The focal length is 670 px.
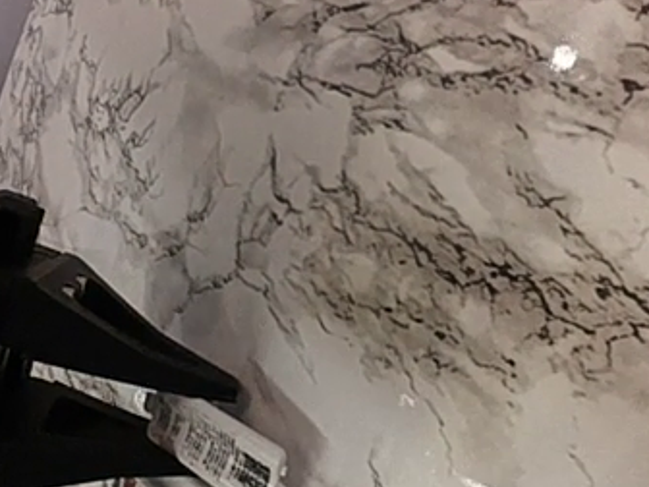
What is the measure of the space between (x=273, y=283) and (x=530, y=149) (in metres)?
0.100

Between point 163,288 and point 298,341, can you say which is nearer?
point 298,341

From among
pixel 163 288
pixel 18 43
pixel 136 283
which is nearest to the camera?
pixel 163 288

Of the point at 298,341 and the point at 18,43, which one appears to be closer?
the point at 298,341

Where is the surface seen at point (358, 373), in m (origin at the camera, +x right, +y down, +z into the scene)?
(0.009, 0.036, 0.183)

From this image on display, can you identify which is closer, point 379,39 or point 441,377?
point 441,377

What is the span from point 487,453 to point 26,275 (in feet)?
0.441

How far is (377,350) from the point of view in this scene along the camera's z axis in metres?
0.179

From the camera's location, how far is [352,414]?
0.594 ft

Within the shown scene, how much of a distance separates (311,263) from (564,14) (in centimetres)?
10.4

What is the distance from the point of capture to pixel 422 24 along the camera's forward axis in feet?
0.604

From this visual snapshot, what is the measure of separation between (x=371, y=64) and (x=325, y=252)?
59 millimetres

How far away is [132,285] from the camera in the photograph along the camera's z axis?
0.300 m

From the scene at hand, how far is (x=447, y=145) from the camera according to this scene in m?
0.171

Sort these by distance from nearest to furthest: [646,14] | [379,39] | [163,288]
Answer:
1. [646,14]
2. [379,39]
3. [163,288]

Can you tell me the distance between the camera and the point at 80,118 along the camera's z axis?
0.403 meters

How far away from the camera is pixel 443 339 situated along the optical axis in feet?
0.533

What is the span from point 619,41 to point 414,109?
6.3 centimetres

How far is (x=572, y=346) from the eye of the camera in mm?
135

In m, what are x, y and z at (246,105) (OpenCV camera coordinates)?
(-0.030, -0.053, 0.250)

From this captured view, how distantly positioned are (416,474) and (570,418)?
4.6cm

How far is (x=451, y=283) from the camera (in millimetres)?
163

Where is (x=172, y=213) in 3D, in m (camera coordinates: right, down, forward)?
(-0.065, -0.013, 0.280)
